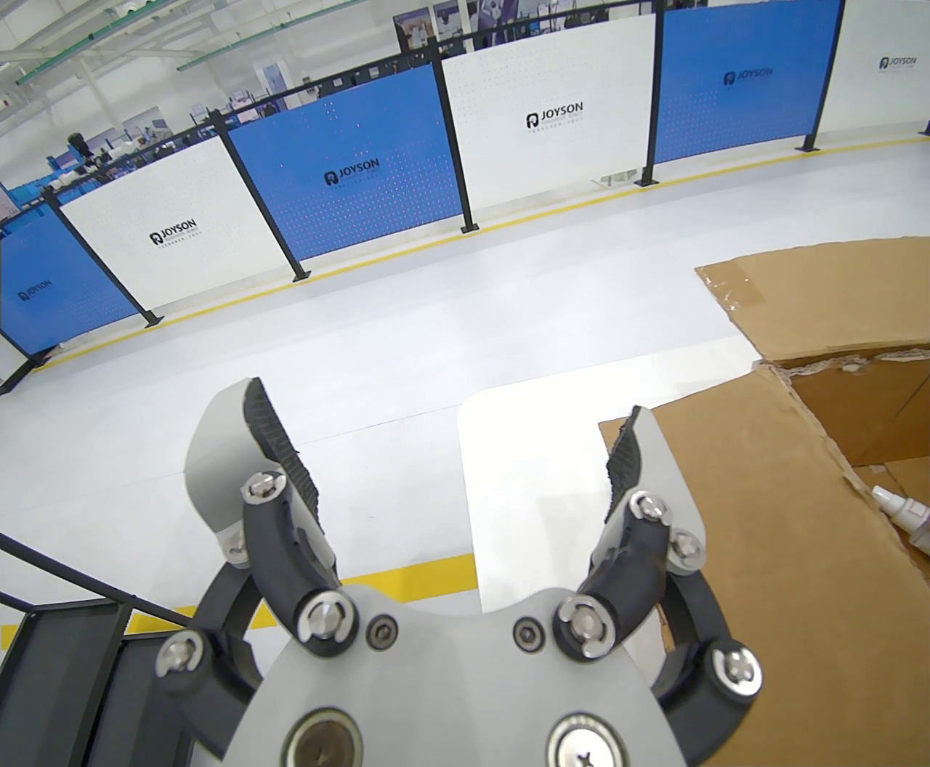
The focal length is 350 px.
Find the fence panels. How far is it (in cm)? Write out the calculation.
Pixel: (341, 182)
Opposite edges: (264, 203), (447, 133)
Size in pixels = √((447 − 264)² + (203 − 133)²) = 196 px
True size ≈ 140.0 cm
Depth = focal length × true size ÷ size in pixels = 350 × 140.0 ÷ 196 = 250.0 cm
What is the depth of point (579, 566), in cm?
31.5
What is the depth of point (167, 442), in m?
1.73
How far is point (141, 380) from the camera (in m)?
2.25
